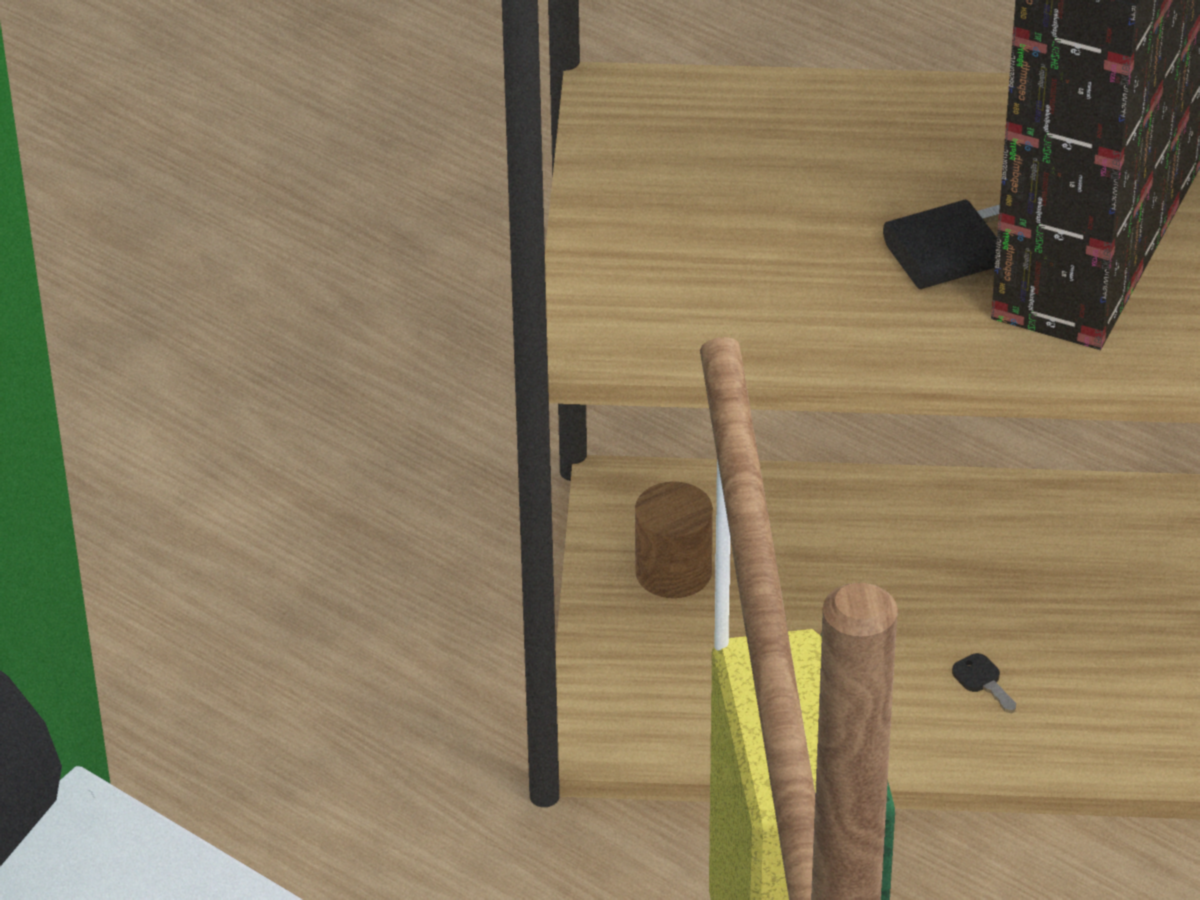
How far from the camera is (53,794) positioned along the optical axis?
930 mm

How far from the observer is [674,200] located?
2.021 m

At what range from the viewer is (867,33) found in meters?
2.618

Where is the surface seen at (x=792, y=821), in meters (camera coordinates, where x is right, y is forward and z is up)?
(0.037, 0.758, -0.072)

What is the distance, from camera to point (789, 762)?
76.5 centimetres

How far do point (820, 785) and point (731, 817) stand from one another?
0.190m

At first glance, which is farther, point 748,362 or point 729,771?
point 748,362

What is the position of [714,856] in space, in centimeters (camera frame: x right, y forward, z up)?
(2.6, 90.9, -9.4)

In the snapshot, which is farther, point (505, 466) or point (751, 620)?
point (505, 466)

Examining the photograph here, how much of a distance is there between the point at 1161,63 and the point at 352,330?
0.688 meters

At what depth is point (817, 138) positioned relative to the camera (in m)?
2.057

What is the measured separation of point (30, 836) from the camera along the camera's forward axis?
1105 millimetres

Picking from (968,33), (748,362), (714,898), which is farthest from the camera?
(968,33)

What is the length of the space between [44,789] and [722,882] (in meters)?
0.161

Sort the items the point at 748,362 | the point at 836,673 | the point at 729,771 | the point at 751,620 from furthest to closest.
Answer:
1. the point at 748,362
2. the point at 729,771
3. the point at 751,620
4. the point at 836,673

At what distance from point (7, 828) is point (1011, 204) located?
1062 mm

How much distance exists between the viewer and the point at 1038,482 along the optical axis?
2.285 m

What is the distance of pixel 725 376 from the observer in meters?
0.811

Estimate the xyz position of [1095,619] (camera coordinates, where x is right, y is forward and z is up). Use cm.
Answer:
(27.7, 220.4, -9.5)

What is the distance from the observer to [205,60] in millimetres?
2604

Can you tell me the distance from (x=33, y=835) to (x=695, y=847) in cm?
102.6

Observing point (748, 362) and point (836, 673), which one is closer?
point (836, 673)

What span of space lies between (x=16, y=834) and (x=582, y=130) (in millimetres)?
1180
